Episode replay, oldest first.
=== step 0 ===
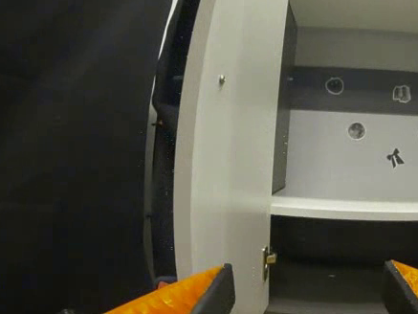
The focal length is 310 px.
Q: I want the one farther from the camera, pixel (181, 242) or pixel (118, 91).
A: pixel (118, 91)
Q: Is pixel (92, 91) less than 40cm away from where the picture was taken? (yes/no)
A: no
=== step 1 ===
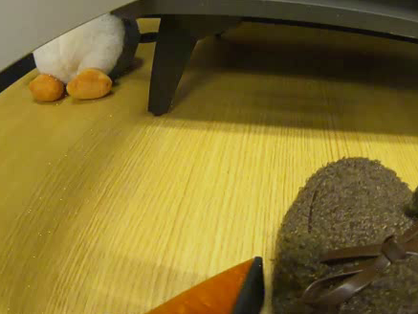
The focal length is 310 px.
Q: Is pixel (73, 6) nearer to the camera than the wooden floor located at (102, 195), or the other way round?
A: pixel (73, 6)
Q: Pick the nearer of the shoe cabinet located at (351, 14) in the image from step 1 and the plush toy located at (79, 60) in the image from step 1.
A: shoe cabinet
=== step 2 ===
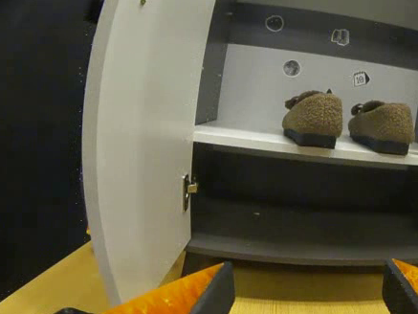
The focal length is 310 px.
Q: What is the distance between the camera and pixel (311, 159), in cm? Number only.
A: 63.3
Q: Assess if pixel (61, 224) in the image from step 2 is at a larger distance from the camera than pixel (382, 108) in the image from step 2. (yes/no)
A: yes
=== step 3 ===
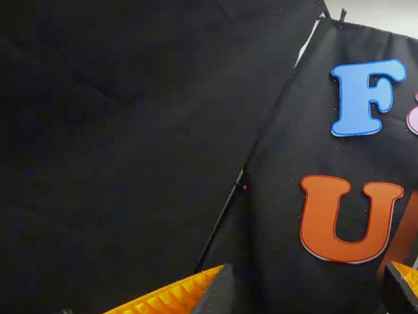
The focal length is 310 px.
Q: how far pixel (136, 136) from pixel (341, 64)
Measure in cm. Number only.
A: 66.2
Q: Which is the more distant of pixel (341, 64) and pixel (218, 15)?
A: pixel (341, 64)
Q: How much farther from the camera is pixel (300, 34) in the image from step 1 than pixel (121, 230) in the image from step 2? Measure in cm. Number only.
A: 19.1
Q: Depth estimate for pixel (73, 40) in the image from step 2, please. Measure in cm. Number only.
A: 86.2
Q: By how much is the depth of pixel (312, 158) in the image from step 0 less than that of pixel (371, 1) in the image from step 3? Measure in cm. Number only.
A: 104.5
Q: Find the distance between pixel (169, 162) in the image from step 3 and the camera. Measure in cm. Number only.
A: 75.1
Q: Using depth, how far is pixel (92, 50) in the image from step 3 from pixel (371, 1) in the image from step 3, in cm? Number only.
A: 209.2
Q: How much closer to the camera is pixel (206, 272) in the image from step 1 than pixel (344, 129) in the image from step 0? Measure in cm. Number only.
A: 47.0
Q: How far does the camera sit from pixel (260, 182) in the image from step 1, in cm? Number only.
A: 21.3
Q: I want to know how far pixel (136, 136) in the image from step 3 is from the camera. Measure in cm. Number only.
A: 67.0
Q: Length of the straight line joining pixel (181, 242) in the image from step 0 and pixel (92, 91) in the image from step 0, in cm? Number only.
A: 82.3
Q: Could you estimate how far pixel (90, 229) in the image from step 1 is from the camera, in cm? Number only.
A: 19.1
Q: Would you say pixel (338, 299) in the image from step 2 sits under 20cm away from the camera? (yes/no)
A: no
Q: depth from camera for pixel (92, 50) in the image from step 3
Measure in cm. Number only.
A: 52.7
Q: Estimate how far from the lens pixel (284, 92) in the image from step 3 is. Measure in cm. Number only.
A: 91.5
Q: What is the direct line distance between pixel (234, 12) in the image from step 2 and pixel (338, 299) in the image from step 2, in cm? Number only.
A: 71.3
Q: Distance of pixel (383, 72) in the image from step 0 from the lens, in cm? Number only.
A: 58.5
